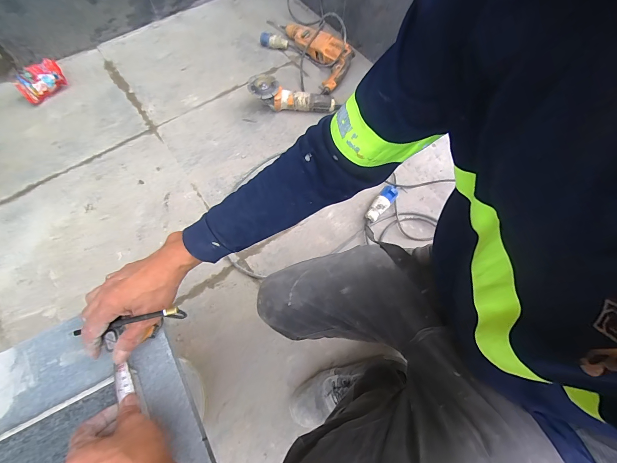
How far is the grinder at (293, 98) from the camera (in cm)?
103.8
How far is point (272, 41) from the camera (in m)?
1.18
